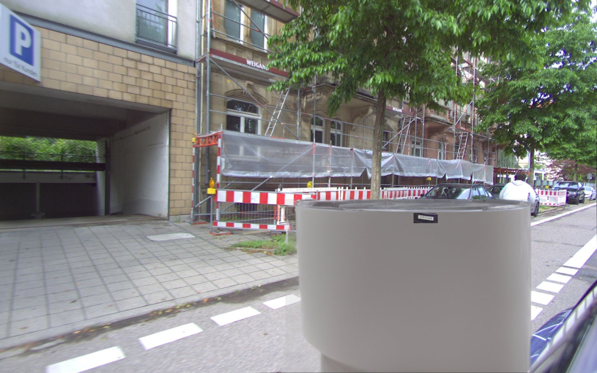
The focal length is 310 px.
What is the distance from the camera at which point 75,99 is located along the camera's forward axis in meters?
7.48

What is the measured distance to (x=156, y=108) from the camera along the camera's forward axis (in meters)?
8.54

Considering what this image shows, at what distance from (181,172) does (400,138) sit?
11107 mm

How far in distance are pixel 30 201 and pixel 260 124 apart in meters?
20.6

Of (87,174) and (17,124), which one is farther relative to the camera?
(87,174)

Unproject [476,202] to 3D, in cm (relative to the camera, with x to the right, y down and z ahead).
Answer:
(575, 59, 976)

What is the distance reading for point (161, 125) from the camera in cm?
897

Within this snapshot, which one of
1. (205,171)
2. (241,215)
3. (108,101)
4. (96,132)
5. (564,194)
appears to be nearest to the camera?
(108,101)

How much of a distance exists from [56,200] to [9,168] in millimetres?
10142

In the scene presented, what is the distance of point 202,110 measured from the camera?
8.77 metres

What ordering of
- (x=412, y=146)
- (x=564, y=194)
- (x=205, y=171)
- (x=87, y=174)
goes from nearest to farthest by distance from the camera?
(x=205, y=171) → (x=412, y=146) → (x=87, y=174) → (x=564, y=194)

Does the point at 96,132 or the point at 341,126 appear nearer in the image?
the point at 341,126

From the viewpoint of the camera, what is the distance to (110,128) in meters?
14.3

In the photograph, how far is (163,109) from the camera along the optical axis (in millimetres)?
8580

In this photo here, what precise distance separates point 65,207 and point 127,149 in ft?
44.4

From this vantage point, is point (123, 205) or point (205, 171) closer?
point (205, 171)

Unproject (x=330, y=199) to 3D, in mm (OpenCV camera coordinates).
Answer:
(979, 427, 8354)

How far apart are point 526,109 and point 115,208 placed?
21.9 m

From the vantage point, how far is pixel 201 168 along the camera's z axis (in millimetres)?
8911

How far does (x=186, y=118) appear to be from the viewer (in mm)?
8564

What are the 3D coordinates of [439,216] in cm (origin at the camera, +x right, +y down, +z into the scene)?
(433, 96, 921)

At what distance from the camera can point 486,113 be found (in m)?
19.7

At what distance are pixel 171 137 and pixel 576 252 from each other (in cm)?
1012
